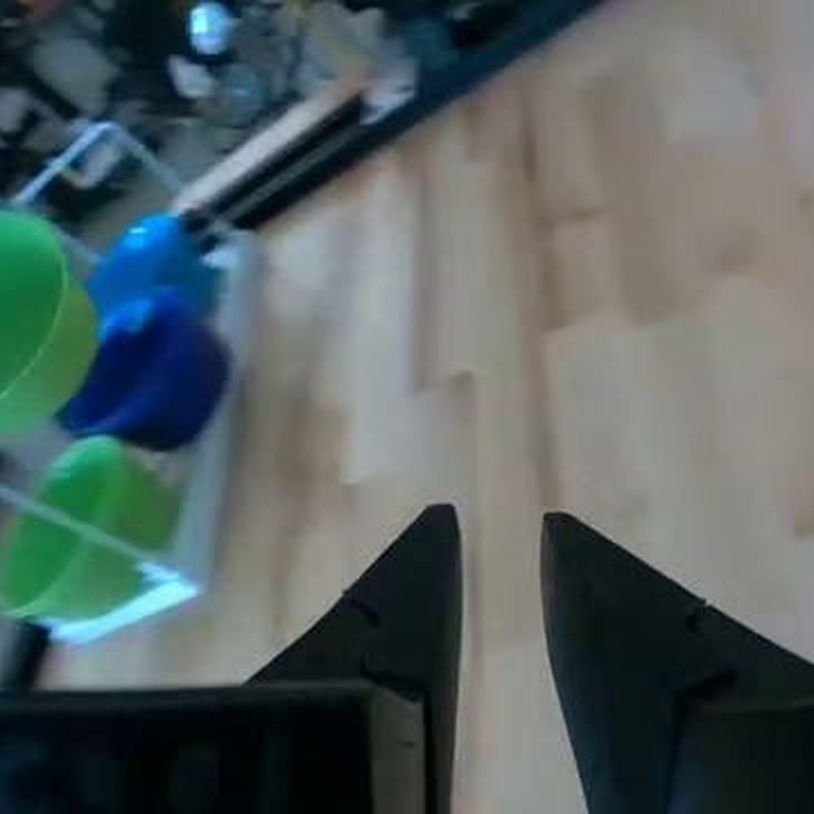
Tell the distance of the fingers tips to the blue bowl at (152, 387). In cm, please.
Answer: The blue bowl at (152, 387) is located 41.4 centimetres from the end effector's fingertips.
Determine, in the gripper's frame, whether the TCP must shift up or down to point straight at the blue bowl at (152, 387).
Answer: For pointing at the blue bowl at (152, 387), the required vertical shift in the gripper frame is down.
